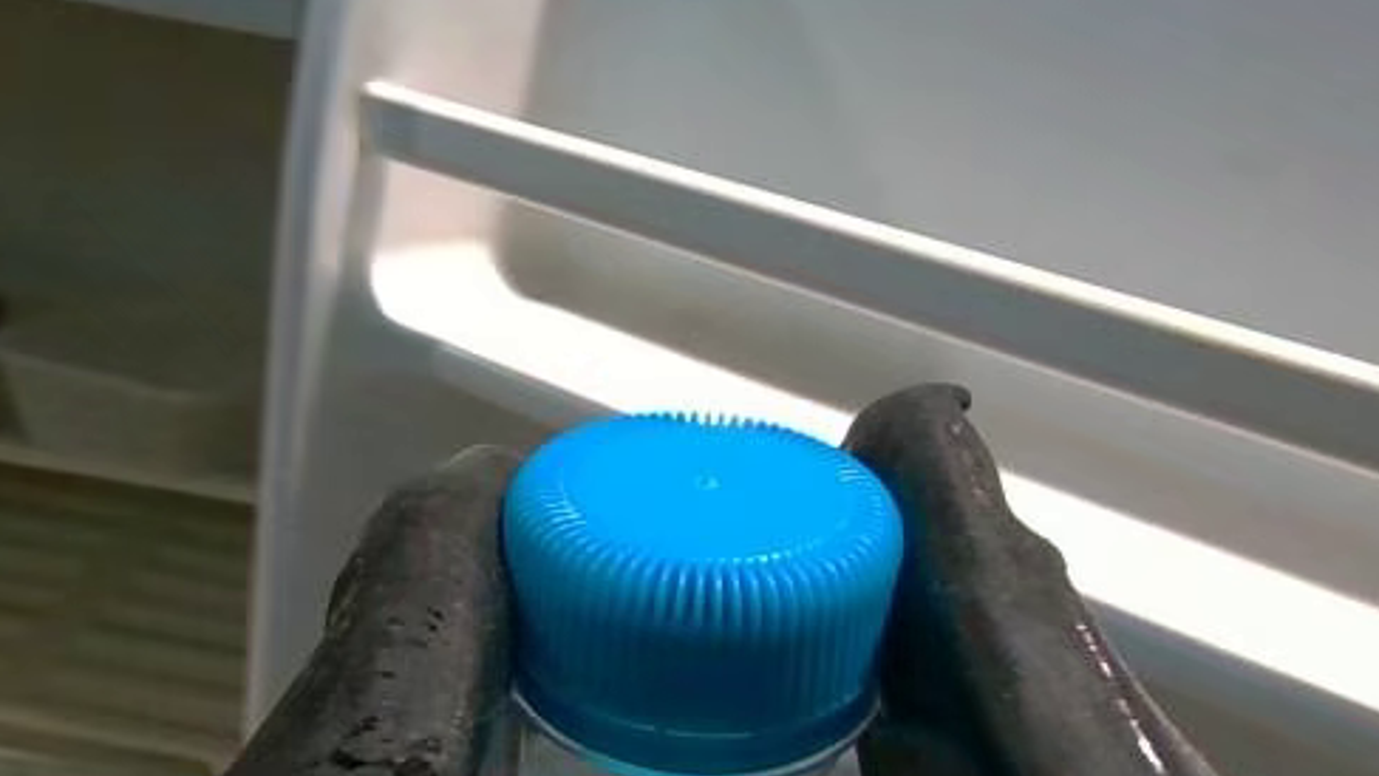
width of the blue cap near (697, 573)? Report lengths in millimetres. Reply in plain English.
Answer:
The blue cap near (697, 573) has a width of 26 mm.
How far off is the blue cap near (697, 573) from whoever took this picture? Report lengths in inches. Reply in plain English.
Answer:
The blue cap near (697, 573) lies at roughly 2.8 in from the camera.
